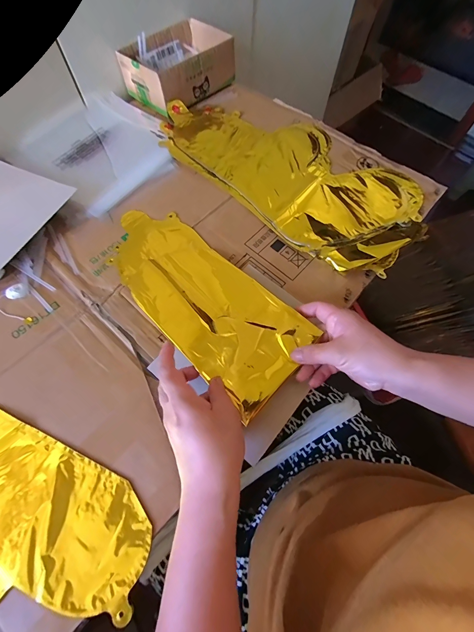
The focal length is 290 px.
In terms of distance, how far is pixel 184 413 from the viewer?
0.252m

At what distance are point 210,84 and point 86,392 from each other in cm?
60.5

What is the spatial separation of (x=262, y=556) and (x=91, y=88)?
0.831 metres

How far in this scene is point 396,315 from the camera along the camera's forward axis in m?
0.650

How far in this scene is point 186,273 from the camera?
1.282 feet

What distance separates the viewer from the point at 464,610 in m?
0.154

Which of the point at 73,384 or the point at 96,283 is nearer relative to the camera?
the point at 73,384

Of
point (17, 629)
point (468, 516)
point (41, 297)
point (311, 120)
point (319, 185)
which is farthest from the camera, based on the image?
point (311, 120)

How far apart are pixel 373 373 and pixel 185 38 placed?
2.462 ft

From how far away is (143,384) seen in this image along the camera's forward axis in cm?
33.8

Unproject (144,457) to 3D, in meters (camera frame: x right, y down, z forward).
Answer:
(-0.098, 0.150, 0.303)

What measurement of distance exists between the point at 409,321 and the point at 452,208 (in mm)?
1434

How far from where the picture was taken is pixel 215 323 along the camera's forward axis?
35.7cm

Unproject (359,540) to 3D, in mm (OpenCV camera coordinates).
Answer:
(111, 202, 258)

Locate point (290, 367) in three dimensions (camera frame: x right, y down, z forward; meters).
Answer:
(0.062, 0.059, 0.331)

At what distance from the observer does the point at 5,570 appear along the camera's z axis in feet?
0.868

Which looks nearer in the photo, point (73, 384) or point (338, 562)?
point (338, 562)

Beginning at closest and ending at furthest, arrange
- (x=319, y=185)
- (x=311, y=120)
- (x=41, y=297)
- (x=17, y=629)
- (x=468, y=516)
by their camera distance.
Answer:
(x=468, y=516), (x=17, y=629), (x=41, y=297), (x=319, y=185), (x=311, y=120)

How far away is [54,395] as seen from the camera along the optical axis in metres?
0.325

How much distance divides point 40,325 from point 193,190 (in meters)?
0.296

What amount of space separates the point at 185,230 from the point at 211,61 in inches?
14.44

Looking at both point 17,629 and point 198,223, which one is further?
point 198,223

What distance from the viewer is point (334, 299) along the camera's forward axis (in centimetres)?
38.8
